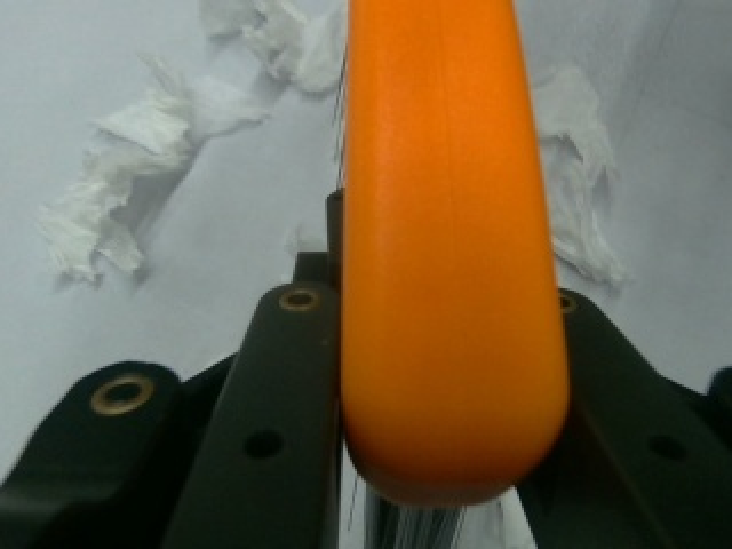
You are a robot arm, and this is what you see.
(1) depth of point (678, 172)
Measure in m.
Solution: About 0.215 metres.
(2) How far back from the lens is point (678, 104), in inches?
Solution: Somewhere near 9.1 inches.
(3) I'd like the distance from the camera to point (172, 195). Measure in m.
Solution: 0.212 metres, roughly.
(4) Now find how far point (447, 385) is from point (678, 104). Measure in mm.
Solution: It comes to 236 millimetres.
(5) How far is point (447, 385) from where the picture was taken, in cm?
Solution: 6.2 centimetres.
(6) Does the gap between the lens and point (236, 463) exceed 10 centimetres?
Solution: No.
